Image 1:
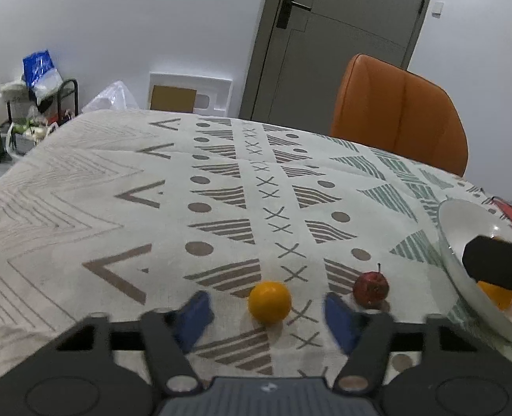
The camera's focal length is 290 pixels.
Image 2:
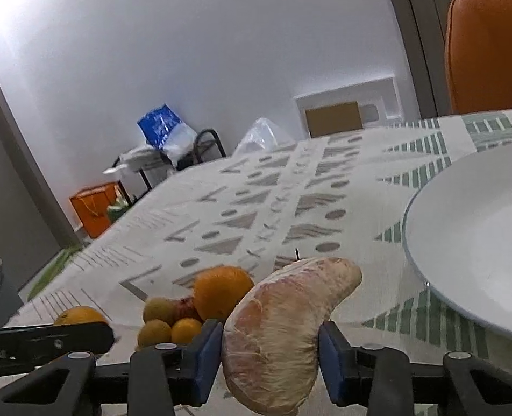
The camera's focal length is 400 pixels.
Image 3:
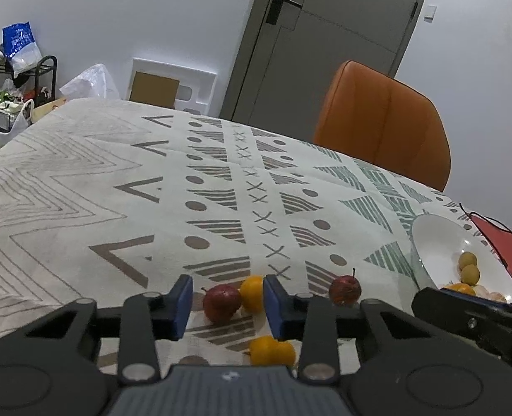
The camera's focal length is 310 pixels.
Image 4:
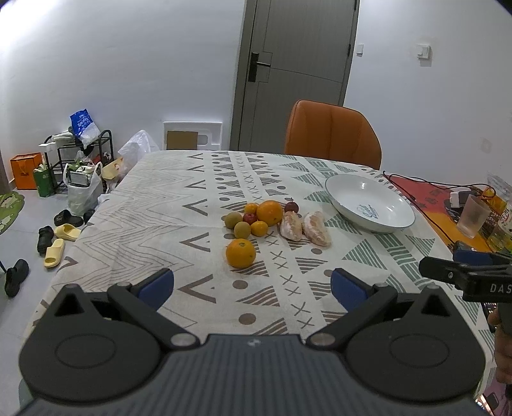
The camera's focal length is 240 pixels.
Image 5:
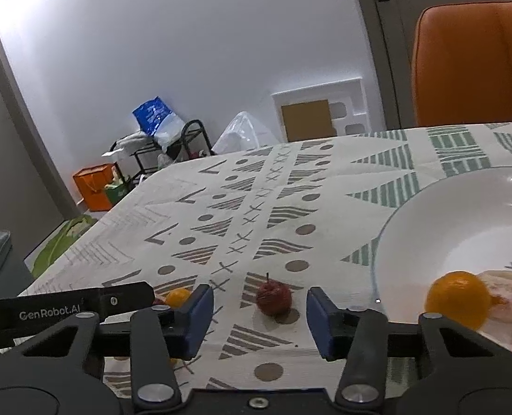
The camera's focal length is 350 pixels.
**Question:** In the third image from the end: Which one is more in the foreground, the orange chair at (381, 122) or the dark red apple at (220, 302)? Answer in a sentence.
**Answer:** The dark red apple is closest.

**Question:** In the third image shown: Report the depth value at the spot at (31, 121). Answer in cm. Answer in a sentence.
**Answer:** The spot at (31, 121) sits about 121.0 cm away.

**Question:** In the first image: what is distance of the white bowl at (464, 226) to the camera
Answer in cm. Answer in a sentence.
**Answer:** That's 27.3 cm.

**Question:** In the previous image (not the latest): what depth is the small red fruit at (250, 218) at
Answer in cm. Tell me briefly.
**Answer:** Somewhere near 37.3 cm.

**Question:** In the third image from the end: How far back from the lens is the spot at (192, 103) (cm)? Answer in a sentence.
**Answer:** I'd say 156.9 cm.

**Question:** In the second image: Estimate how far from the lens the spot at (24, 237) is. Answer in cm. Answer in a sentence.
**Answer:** It's about 249.0 cm away.

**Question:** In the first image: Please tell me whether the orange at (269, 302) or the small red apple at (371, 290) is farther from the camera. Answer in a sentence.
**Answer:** The small red apple is more distant.

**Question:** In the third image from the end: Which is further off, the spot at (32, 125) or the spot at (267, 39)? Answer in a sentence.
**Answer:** The spot at (267, 39) sits farther back.

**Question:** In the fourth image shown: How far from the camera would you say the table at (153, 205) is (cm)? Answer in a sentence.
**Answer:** That's 38.9 cm.

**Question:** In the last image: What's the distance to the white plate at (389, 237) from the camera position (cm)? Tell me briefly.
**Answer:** 22.0 cm from the camera.

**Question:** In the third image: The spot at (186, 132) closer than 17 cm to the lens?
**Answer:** Nope.

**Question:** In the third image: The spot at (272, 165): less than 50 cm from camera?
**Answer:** Yep.

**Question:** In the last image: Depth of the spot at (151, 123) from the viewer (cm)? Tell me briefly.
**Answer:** Looks like 186.4 cm.

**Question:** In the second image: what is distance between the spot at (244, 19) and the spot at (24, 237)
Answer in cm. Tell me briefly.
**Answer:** Looks like 205.3 cm.

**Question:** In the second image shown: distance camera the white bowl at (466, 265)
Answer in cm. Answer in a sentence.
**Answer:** I'd say 22.2 cm.

